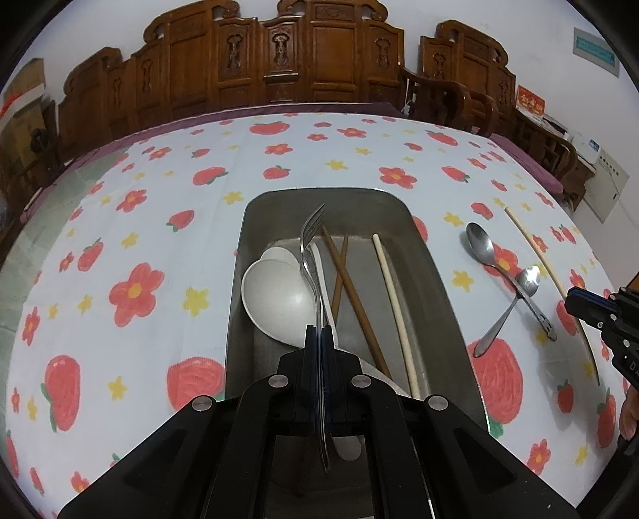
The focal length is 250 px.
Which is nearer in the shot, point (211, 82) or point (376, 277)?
point (376, 277)

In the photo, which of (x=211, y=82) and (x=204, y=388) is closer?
(x=204, y=388)

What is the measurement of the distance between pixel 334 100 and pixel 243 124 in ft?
2.45

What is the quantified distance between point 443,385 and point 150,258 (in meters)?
0.28

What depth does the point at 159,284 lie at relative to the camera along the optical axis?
0.19 meters

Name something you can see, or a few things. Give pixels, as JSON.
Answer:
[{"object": "glossy steel fork", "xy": [306, 264]}]

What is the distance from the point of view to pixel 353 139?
38.7 cm

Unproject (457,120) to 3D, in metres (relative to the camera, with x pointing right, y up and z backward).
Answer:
(0.437, 0.476, -0.574)

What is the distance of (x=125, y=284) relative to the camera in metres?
0.19

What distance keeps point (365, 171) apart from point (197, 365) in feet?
0.99

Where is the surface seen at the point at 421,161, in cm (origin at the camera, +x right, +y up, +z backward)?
(17.1, 18.4, -35.4)

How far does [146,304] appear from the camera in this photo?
0.18 meters

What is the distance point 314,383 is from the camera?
82 millimetres

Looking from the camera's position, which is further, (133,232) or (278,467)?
(133,232)

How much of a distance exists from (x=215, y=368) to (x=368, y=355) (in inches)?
4.18

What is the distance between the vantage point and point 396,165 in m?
0.33

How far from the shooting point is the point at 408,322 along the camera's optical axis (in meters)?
0.18

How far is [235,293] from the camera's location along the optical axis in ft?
0.44
